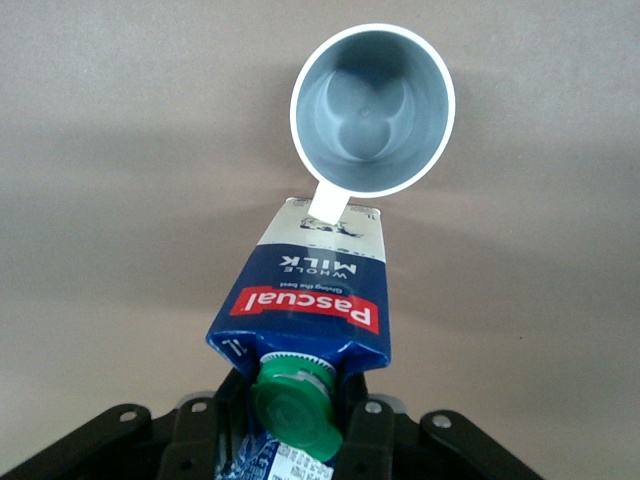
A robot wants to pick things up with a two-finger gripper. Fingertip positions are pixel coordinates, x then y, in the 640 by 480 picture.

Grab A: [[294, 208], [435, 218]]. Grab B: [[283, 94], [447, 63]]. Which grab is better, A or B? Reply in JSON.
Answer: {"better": "B", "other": "slips"}

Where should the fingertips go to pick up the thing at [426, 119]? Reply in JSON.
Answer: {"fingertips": [[296, 60], [380, 198]]}

